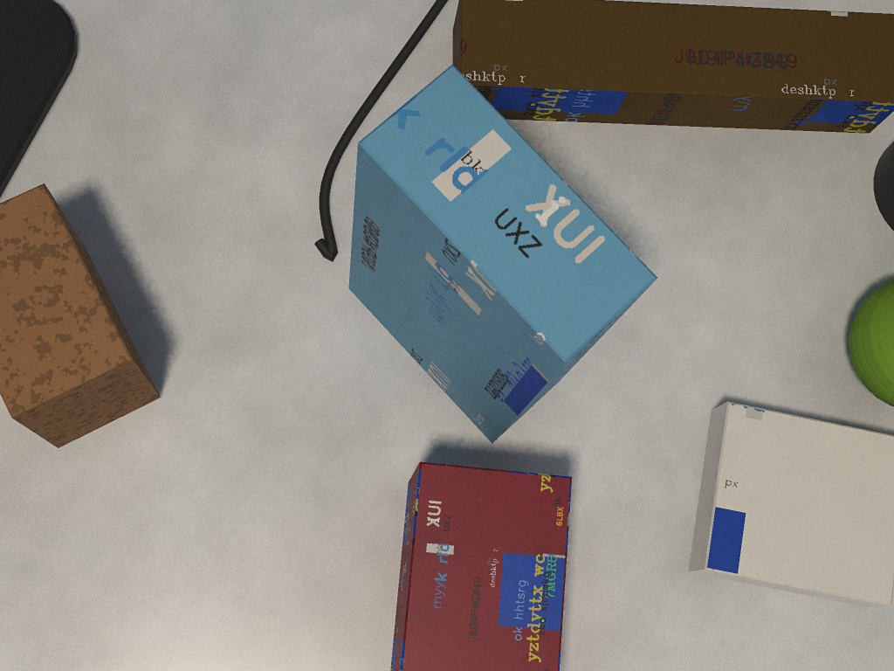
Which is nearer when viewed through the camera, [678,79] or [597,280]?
[597,280]

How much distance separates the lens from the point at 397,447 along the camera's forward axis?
558mm

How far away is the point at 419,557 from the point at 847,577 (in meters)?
0.188

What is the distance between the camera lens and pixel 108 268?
0.564 metres

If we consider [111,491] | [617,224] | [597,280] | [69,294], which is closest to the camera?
[597,280]

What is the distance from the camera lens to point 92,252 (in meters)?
0.565

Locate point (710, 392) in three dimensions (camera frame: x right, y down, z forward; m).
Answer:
(0.118, 0.026, 0.576)

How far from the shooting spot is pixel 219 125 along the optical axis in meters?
0.583

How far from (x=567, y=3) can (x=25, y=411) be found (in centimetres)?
28.9

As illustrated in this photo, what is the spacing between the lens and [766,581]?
21.03 inches

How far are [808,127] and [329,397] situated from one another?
0.257 meters

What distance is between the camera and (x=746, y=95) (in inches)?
22.37

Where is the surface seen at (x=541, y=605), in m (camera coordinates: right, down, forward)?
(0.035, 0.100, 0.476)

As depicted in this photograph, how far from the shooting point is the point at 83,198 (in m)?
0.569

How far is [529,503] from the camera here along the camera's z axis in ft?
1.588

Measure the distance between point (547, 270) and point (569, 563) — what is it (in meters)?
0.200

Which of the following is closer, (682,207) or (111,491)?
(111,491)

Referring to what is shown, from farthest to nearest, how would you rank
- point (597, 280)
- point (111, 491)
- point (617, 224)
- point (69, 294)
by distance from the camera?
point (617, 224)
point (111, 491)
point (69, 294)
point (597, 280)

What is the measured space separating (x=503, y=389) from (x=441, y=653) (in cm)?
9.9

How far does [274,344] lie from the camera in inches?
22.16

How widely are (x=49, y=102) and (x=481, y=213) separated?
0.869 ft

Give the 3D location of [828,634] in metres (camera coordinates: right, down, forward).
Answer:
(0.165, 0.130, 0.557)
